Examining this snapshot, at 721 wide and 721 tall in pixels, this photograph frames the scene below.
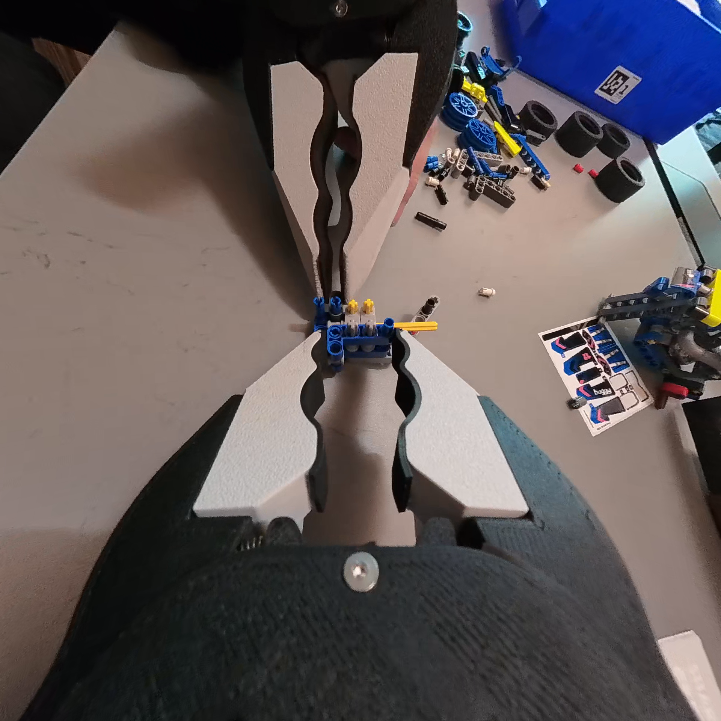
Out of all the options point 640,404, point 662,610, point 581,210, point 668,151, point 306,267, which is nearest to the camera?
point 306,267

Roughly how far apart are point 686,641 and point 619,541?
59mm

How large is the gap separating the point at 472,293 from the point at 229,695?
0.224m

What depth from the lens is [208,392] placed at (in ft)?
0.460

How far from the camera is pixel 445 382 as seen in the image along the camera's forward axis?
98mm

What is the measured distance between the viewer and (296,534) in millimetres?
58

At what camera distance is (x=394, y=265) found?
20.4 centimetres

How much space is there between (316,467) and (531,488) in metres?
0.048

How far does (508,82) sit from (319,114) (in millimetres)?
371

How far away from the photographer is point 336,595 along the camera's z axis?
4.7cm

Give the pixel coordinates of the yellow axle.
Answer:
[415, 326]

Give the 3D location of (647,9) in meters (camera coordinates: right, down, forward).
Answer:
(0.300, -0.366, 0.316)

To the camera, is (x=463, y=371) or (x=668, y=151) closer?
(x=463, y=371)

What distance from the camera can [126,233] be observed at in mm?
153

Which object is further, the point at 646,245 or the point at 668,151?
the point at 668,151

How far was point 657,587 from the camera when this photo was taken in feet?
0.593

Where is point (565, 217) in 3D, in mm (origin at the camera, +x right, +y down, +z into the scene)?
(200, -140, 296)

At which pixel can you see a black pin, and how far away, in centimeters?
[429, 220], 22.4 centimeters

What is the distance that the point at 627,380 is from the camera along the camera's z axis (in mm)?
238

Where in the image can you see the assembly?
(357, 335)
